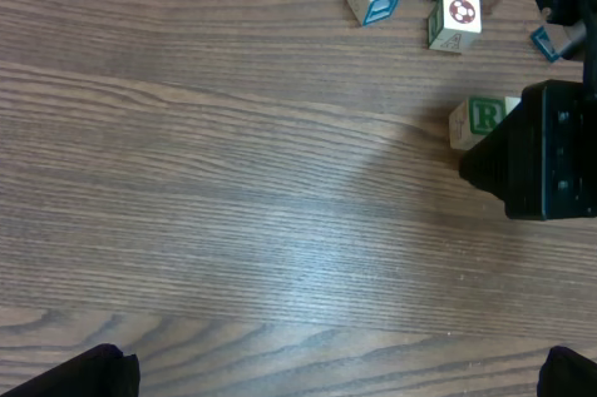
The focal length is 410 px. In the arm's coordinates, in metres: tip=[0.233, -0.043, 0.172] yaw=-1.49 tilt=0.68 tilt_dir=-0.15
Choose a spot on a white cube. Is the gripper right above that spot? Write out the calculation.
White cube: pixel (454, 19)
Spot straight below the gripper: (272, 330)
Offset right in the image ≈ 0.127 m
Offset up in the image ≈ 0.230 m
Image right, in the arm's axes = (cos(yaw), sin(yaw)) = (cos(-1.49), sin(-1.49)) = (0.081, -0.997)
Image up, in the arm's axes = (-sin(yaw), cos(yaw)) = (0.997, 0.081)
Move = offset right × image right + offset up × image up = 0.127 × (0.081, -0.997) + 0.230 × (0.997, 0.081) = (0.240, -0.108) m
Target = tip + move = (0.233, -0.043) + (0.240, -0.108) = (0.473, -0.151) m
Distance to move = √(0.240² + (-0.108)²) = 0.263 m
Lined up (within 0.02 m)? 0.263 ≥ 0.02, so no
